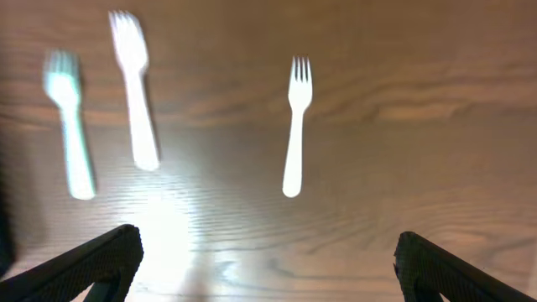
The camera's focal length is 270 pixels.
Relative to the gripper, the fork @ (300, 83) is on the right.
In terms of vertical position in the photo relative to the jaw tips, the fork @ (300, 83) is further up.
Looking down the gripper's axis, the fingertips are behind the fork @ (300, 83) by 230 millimetres.
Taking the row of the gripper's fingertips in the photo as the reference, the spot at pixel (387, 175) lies above it.
